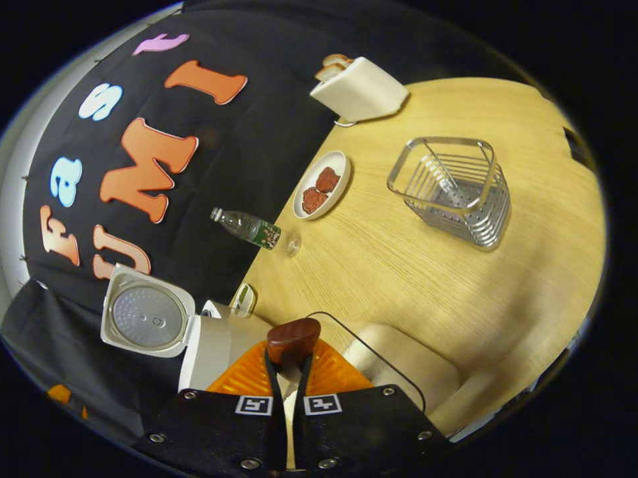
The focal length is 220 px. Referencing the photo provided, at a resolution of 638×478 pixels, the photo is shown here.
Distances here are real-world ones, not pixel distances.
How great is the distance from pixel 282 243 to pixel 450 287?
1.205 feet

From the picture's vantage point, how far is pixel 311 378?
0.087 meters

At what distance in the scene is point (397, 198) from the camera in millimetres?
320

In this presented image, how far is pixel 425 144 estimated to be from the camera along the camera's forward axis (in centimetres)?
18.9

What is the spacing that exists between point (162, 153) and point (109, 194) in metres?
0.267

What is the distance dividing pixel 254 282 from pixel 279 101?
2.343 ft

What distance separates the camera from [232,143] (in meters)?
0.582

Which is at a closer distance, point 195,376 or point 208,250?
point 195,376

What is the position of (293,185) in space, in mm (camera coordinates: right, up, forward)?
(-87, 216, 731)

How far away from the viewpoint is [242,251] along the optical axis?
0.757 m

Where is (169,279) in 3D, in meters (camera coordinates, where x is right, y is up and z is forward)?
(-0.586, -0.182, 0.673)

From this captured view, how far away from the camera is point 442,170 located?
0.728 ft

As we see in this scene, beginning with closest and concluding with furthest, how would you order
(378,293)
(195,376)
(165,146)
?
(195,376) < (378,293) < (165,146)

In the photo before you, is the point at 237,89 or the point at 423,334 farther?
the point at 237,89

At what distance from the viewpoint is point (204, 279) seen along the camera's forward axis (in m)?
0.739

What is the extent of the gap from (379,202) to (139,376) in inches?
42.32

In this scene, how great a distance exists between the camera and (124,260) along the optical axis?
555 mm

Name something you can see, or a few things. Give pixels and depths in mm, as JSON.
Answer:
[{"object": "wooden spoon", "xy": [294, 340], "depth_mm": 100}, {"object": "chopstick holder", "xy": [450, 189], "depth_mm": 229}]
